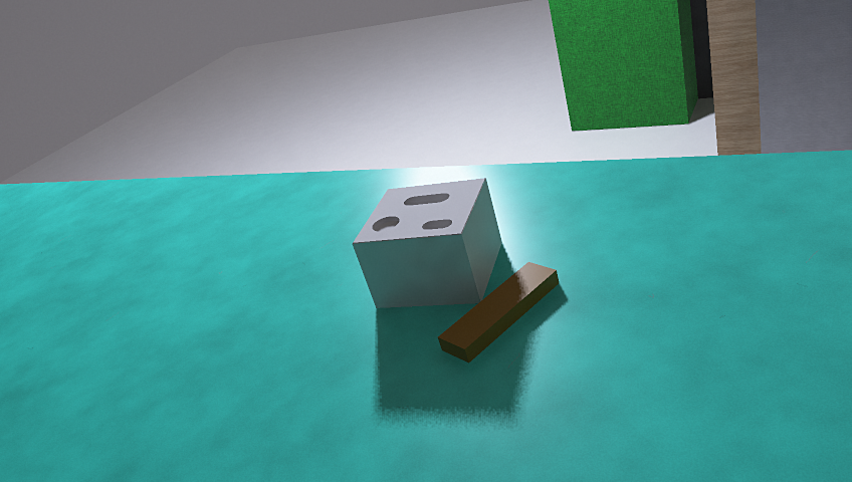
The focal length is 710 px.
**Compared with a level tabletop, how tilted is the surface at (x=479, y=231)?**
90°.

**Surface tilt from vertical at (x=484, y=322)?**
89°.

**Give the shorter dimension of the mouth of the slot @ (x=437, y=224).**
0.01 m.

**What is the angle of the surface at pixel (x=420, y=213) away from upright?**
90°.

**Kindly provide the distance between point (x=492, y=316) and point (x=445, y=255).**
0.05 m.

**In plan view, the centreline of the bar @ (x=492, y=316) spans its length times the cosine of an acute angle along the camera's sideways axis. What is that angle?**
43°.

